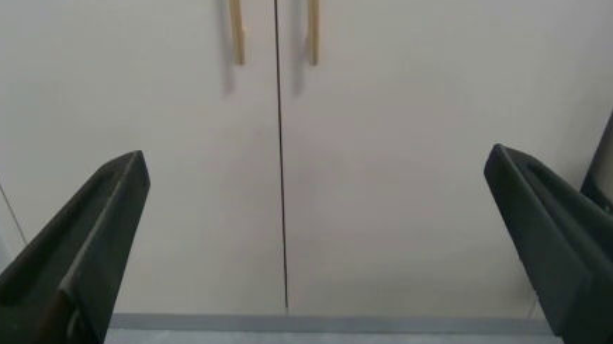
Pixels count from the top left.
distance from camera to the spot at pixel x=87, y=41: 51 centimeters.
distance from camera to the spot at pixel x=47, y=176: 62 centimeters.
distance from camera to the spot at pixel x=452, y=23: 51 centimeters.
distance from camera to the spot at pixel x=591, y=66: 54 centimeters.
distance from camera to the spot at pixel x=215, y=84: 55 centimeters.
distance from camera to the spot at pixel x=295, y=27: 51 centimeters.
